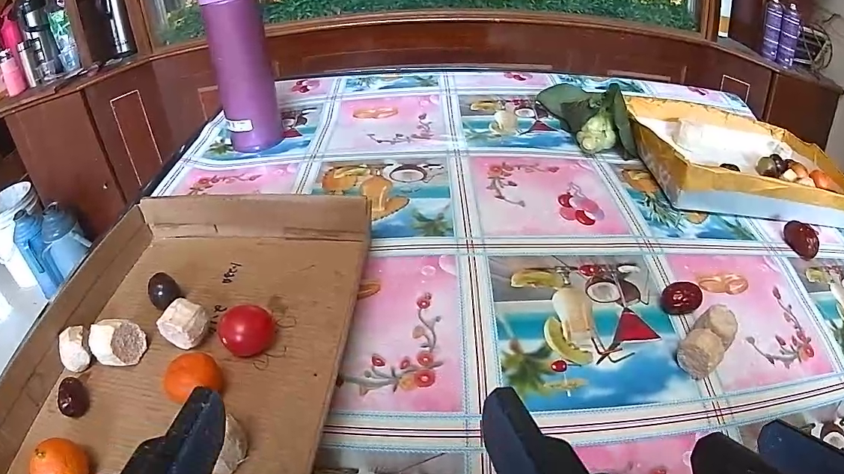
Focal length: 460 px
I'd like to know the width of the red tomato @ (247, 330). (in inches)
Answer:
1.4 inches
Is the flat cardboard tray @ (312, 307) or the purple flask @ (241, 50) the nearer one?
Answer:
the flat cardboard tray
How distant is the purple flask @ (241, 50) from the flat cardboard tray @ (312, 307) in inches?
Answer:
11.6 inches
Depth reading at the red tomato @ (247, 330) in inches?
Answer:
10.0 inches
